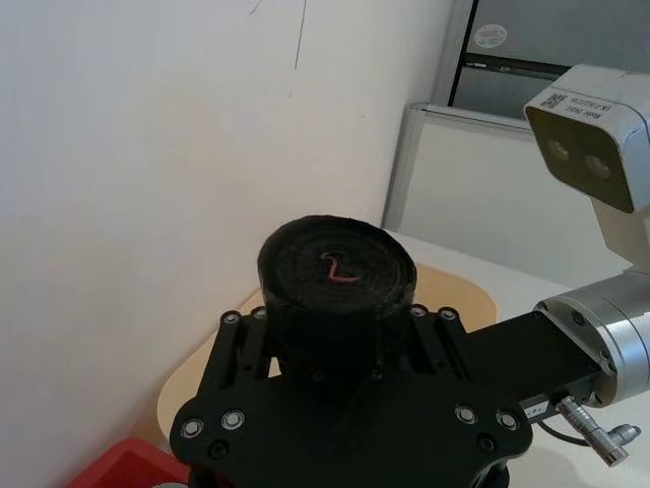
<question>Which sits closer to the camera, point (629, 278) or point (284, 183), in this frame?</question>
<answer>Between point (629, 278) and point (284, 183), the one more in the foreground is point (629, 278).</answer>
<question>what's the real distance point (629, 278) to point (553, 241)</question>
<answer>Between point (629, 278) and point (553, 241), the distance is 60.6 cm.</answer>
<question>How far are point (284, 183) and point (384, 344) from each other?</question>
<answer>Taking depth into account, point (284, 183) and point (384, 344) are 31.5 cm apart.</answer>
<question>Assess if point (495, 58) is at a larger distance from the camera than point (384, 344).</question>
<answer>Yes</answer>
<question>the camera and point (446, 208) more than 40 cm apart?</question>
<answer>Yes</answer>
